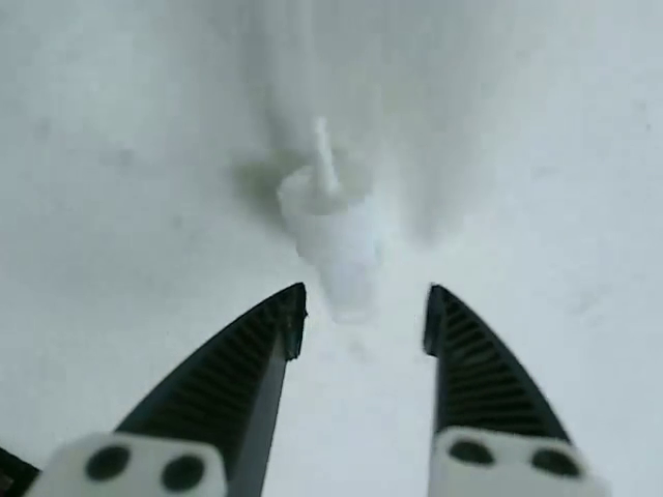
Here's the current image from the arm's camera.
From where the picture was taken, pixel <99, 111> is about 12.7 cm away.
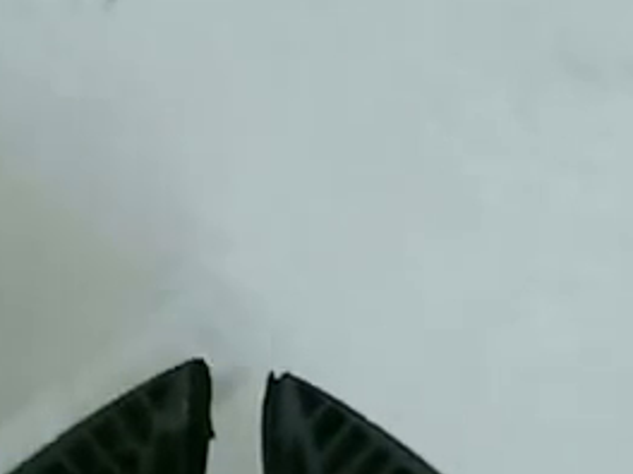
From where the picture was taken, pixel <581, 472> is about 16.5 cm away.
